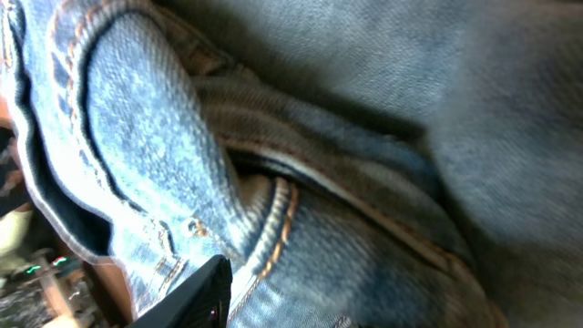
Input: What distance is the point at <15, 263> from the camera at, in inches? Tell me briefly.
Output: The distance from the camera to the point at <15, 263> is 55 inches.
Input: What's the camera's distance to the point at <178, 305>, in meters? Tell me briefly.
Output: The point at <178, 305> is at a depth of 0.06 meters.
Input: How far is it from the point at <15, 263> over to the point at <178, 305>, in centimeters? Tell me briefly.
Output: Taking depth into account, the point at <15, 263> and the point at <178, 305> are 191 centimeters apart.
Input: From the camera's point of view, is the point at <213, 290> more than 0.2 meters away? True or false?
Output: false
